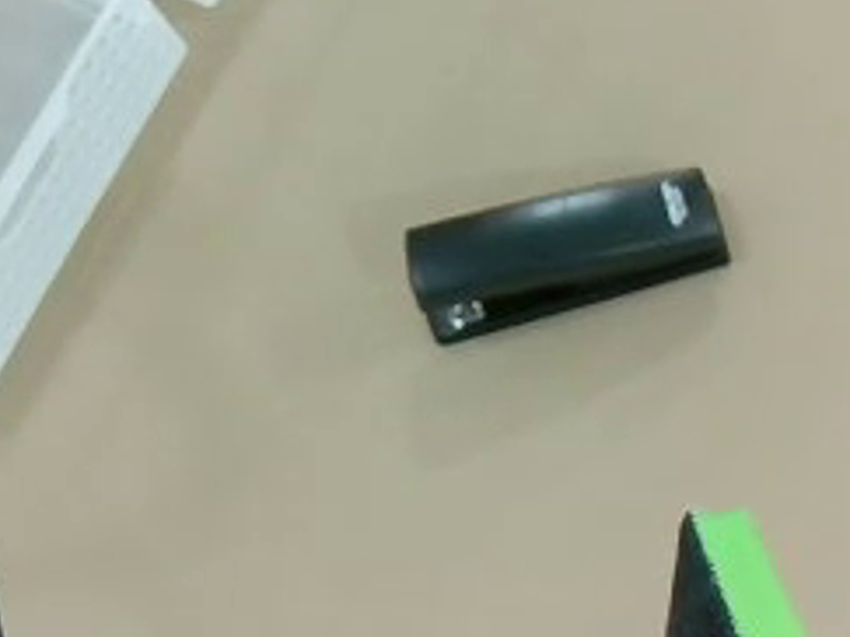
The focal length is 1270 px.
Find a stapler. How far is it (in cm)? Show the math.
Location: (564, 253)
Edge pixels: (413, 292), (715, 205)
Size in the image = √((715 - 413)² + (292 - 205)²) = 314 px
Physical size ≈ 11.4 cm
Depth = focal length × physical size / size in the image = 1270 × 11.4 / 314 = 46.1 cm
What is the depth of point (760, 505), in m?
0.43
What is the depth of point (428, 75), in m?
0.54
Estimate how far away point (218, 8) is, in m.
0.59
